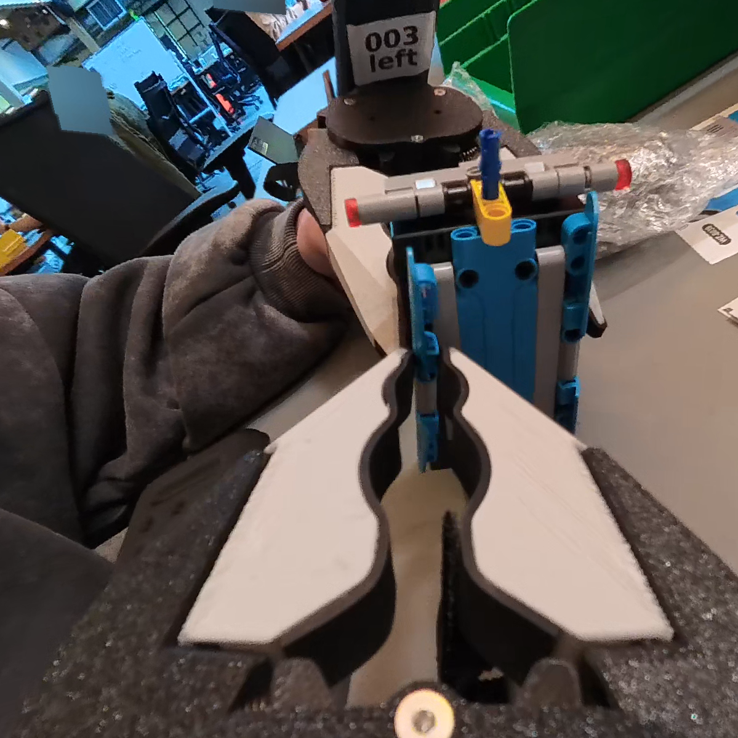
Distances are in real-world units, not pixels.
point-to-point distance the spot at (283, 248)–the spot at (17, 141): 43.4 inches
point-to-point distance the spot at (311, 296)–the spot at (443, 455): 7.4 inches
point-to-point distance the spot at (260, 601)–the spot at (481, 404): 2.3 inches
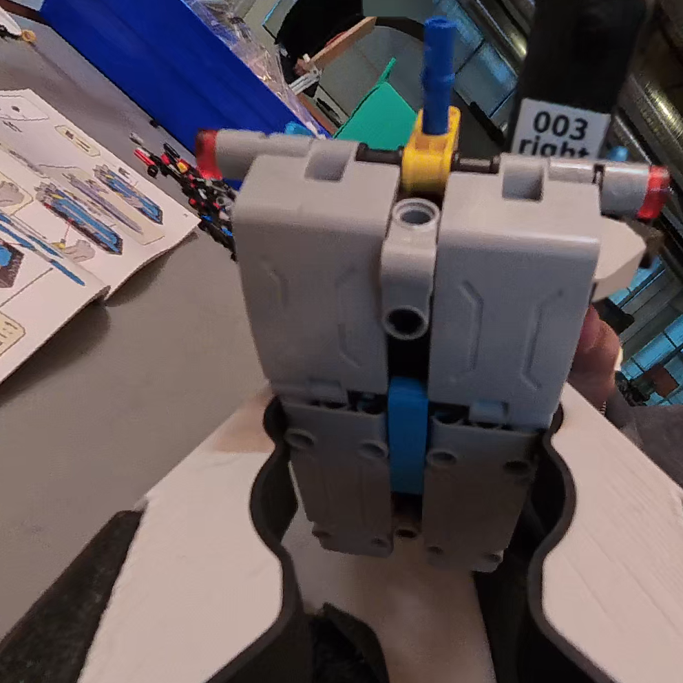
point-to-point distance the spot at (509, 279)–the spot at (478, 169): 0.9 inches
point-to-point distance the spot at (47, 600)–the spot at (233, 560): 0.9 inches
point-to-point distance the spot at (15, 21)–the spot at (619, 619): 25.0 inches
